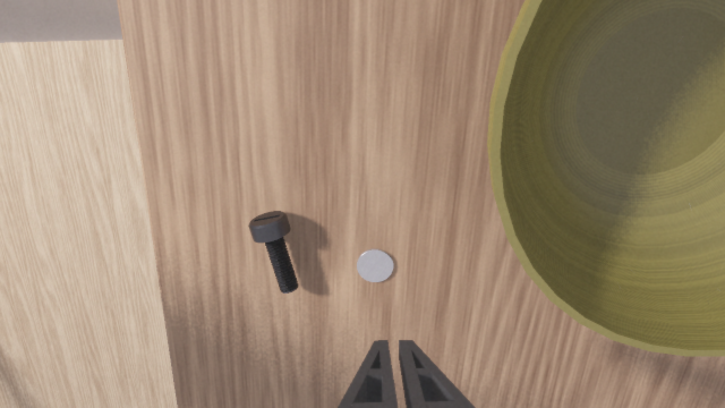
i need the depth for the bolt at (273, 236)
About 207 mm.
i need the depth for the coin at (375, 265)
About 230 mm.
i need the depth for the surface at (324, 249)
About 230 mm.
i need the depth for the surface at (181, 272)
About 237 mm.
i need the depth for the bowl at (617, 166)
About 206 mm.
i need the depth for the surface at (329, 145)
About 210 mm.
